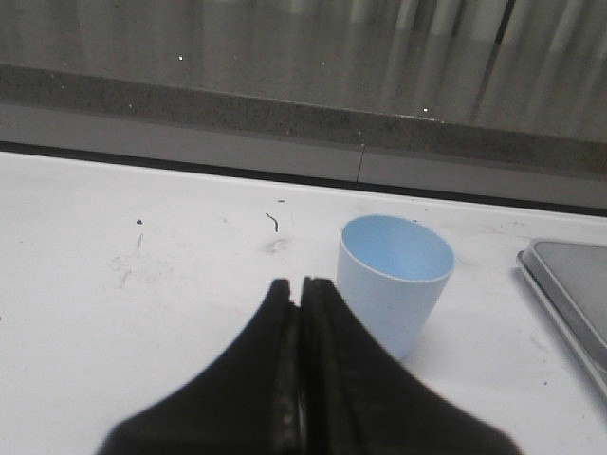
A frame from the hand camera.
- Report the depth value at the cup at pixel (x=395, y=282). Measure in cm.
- approximately 28 centimetres
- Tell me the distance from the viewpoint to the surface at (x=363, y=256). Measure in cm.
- approximately 35 centimetres
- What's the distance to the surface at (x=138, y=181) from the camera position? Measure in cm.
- approximately 50 centimetres
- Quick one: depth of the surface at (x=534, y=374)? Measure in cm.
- approximately 33 centimetres
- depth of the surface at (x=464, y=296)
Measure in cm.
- approximately 40 centimetres
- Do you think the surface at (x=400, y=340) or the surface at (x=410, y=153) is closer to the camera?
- the surface at (x=400, y=340)
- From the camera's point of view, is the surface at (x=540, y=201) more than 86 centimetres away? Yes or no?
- no
